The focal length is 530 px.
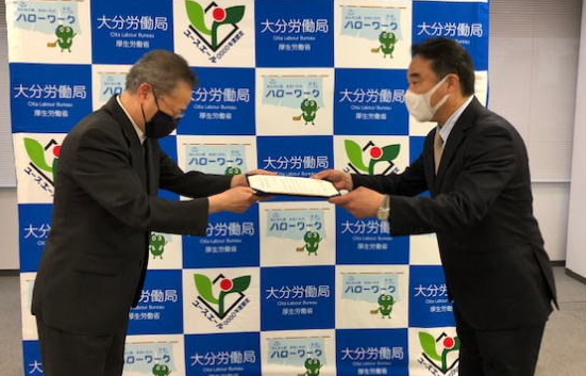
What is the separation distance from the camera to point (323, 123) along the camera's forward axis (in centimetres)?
288

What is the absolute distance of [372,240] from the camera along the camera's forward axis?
3.00 meters

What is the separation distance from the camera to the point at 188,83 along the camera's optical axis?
1.93 metres

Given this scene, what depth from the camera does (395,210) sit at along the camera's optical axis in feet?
6.05

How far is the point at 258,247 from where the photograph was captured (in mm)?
2952

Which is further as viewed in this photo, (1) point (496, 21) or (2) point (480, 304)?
(1) point (496, 21)

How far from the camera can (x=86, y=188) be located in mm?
1739

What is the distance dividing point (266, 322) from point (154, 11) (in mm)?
1799

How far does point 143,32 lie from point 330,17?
988mm

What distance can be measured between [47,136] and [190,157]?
747mm

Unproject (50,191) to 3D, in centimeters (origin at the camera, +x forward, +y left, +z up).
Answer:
(282, 129, -2)

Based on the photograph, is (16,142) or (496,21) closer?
(16,142)

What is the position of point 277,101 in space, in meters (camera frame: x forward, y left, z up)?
(2.85, 0.09, 0.47)

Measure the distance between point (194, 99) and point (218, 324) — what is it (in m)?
1.26

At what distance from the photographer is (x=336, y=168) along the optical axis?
9.61 ft

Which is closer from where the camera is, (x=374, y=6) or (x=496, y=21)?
(x=374, y=6)

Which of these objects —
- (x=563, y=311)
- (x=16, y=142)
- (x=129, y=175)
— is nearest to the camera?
(x=129, y=175)

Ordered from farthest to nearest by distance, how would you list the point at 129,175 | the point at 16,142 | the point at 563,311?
the point at 563,311 → the point at 16,142 → the point at 129,175

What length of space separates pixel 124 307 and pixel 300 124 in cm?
139

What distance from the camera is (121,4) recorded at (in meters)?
2.72

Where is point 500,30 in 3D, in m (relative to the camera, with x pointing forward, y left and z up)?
(4.95, -1.96, 1.49)

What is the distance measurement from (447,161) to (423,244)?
3.75ft

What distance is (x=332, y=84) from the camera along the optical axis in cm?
285
